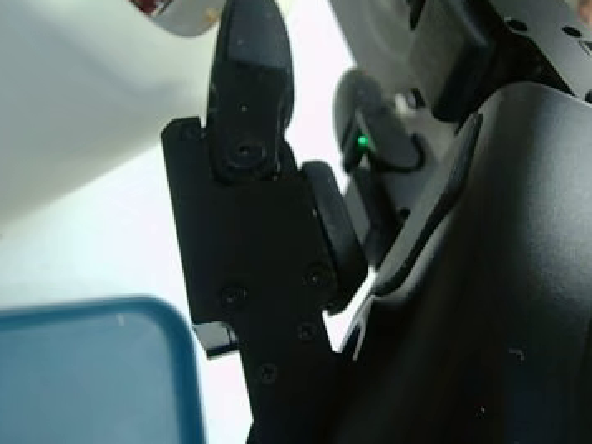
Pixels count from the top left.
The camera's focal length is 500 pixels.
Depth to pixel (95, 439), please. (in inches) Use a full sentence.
From where the picture was taken, pixel (95, 439) is about 9.9 in away.
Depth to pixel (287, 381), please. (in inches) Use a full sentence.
From where the picture was taken, pixel (287, 381) is about 2.8 in away.
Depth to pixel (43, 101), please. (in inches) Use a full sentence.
From where the picture was taken, pixel (43, 101) is about 5.1 in away.
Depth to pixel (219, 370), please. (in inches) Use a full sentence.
From where the picture was taken, pixel (219, 370) is about 12.8 in away.
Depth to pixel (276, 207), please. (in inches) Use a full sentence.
From where the picture was taken, pixel (276, 207) is about 3.3 in away.
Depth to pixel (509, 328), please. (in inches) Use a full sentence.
From where the picture was taken, pixel (509, 328) is about 2.3 in away.
